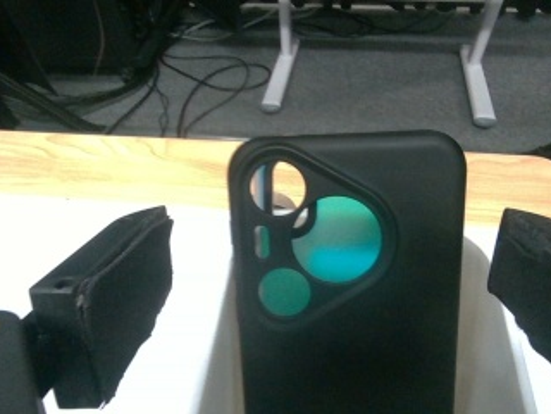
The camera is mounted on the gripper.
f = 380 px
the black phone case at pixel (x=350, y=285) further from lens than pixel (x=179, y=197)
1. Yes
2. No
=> 2
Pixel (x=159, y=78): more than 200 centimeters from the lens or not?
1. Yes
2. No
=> 2
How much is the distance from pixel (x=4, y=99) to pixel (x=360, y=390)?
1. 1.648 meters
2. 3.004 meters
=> 1
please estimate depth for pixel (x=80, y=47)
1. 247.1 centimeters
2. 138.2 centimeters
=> 2
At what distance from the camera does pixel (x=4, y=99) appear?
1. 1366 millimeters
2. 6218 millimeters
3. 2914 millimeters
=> 1
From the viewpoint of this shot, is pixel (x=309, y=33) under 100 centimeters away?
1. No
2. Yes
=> 1
